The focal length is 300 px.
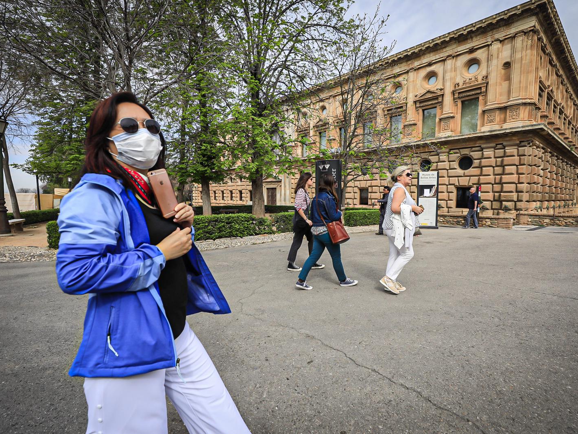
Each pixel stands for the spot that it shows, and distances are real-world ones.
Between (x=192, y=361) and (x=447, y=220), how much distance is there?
62.2 ft

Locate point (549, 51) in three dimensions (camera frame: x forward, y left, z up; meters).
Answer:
(20.94, -18.64, 11.83)

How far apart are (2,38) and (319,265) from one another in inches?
404

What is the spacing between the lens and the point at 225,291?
4.95 m

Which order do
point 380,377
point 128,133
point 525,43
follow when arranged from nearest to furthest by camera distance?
point 128,133 → point 380,377 → point 525,43

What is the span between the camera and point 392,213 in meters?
4.59

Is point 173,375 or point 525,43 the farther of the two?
point 525,43

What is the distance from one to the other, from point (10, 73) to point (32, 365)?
41.9 ft

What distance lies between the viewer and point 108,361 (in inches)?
42.4

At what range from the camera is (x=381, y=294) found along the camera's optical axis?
4.62m

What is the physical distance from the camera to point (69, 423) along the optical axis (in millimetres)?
2124

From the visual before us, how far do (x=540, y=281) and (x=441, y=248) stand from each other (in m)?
3.64

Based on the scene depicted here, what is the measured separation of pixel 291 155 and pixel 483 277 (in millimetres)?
9303

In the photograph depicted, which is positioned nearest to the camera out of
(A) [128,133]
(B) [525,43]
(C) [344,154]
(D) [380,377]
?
(A) [128,133]

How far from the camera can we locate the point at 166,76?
958 centimetres

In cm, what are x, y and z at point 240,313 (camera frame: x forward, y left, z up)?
(400, 66, -130)

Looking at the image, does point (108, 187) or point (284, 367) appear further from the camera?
point (284, 367)

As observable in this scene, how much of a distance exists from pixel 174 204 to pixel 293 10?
15.7 metres

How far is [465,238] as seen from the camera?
11.1m

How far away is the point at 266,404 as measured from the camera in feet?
7.43

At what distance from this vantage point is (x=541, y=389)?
7.66 feet

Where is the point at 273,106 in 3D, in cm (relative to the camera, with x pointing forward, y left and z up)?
(1373, 71, 513)

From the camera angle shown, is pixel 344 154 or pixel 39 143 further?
pixel 39 143
